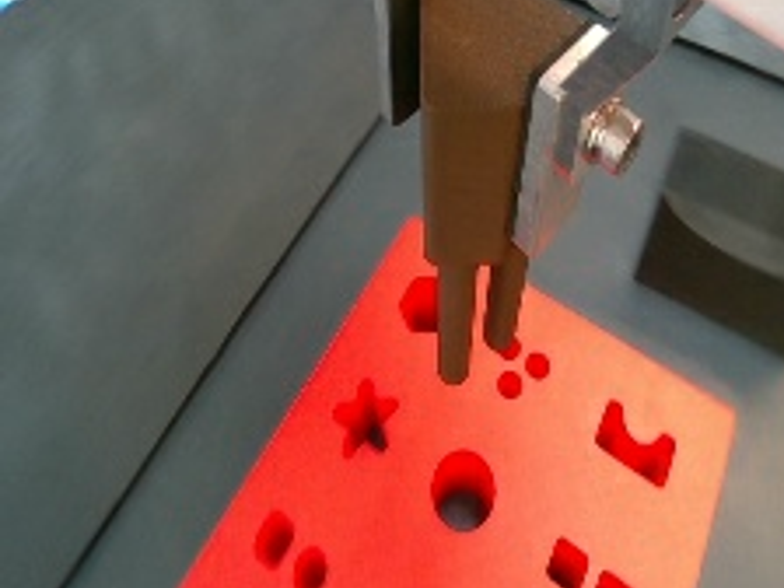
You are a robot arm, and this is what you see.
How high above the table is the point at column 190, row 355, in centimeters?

about 1.8 centimeters

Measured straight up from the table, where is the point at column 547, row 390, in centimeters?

about 5.0 centimeters

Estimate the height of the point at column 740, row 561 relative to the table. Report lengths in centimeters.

about 0.0 centimeters

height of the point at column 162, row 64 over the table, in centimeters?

about 11.3 centimeters

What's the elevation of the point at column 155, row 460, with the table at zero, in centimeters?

about 0.0 centimeters

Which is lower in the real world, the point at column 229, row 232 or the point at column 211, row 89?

the point at column 229, row 232

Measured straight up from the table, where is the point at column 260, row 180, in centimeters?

about 3.8 centimeters

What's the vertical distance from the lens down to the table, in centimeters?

about 35.0 centimeters

